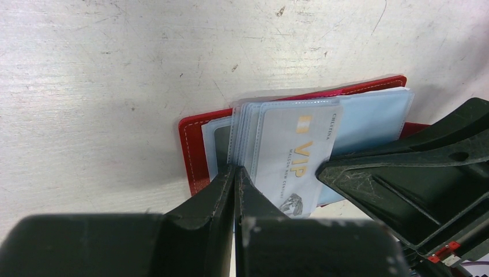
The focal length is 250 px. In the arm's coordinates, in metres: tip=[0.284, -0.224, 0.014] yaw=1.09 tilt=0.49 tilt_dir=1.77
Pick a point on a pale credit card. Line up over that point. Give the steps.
Pale credit card: pixel (299, 129)
Going straight down, the gripper lands at: (229, 161)
Gap right in the picture: about 0.041 m
Gap up in the picture: about 0.020 m
Picture right, in the arm's axes = (cos(yaw), sin(yaw)) = (cos(1.09), sin(1.09)) = (0.462, 0.887)
Picture up, in the arm's axes = (-sin(yaw), cos(yaw)) = (-0.887, 0.462)
Move = gap right * picture right + gap up * picture up = 0.041 * (0.462, 0.887) + 0.020 * (-0.887, 0.462) = (0.001, 0.046) m
New position = tip + move = (0.284, -0.224) + (0.001, 0.046) = (0.285, -0.178) m
Length of the move = sqrt(0.001^2 + 0.046^2) = 0.046 m
Lined up already (within 0.02 m)? 0.046 >= 0.02, so no
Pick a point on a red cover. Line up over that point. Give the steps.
Red cover: pixel (191, 124)
Going straight down, the gripper lands at: (229, 161)
Gap right in the picture: about -0.021 m
Gap up in the picture: about 0.032 m
Picture right, in the arm's axes = (cos(yaw), sin(yaw)) = (cos(1.09), sin(1.09)) = (0.462, 0.887)
Picture up, in the arm's axes = (-sin(yaw), cos(yaw)) = (-0.887, 0.462)
Move = gap right * picture right + gap up * picture up = -0.021 * (0.462, 0.887) + 0.032 * (-0.887, 0.462) = (-0.038, -0.004) m
New position = tip + move = (0.284, -0.224) + (-0.038, -0.004) = (0.246, -0.228) m
Length of the move = sqrt((-0.038)^2 + (-0.004)^2) = 0.038 m
Lined up already (within 0.02 m)? 0.038 >= 0.02, so no
